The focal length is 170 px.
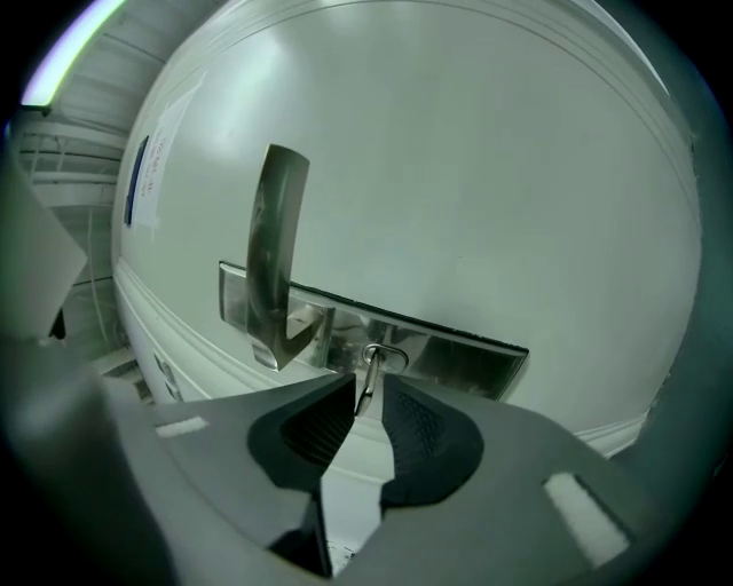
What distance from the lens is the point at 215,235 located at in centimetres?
15.0

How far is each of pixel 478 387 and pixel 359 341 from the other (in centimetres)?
12.0

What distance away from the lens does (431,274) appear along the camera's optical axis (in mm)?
121

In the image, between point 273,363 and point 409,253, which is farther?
point 409,253

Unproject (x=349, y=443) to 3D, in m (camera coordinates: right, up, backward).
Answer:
(-0.022, -0.175, -0.160)

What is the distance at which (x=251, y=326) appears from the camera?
0.08 metres

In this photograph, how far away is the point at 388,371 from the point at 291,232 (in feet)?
0.42

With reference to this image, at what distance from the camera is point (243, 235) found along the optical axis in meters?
0.14

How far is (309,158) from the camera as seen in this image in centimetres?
11.5

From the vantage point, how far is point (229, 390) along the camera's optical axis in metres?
0.18

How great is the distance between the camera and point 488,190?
0.10 meters

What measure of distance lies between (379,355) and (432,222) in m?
0.11

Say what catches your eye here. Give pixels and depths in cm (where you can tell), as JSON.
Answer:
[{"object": "door handle", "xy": [274, 252], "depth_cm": 7.7}, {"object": "steel lock plate", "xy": [458, 361], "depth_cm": 12.3}, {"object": "key", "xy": [371, 372]}]

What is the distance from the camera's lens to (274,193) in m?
0.07

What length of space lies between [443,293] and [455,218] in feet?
0.18

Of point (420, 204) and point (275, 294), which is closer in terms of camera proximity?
point (275, 294)

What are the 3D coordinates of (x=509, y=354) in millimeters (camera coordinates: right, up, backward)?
(115, -52, -115)

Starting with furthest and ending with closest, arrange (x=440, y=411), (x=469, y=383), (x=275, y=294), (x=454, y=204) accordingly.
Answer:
1. (x=469, y=383)
2. (x=454, y=204)
3. (x=275, y=294)
4. (x=440, y=411)
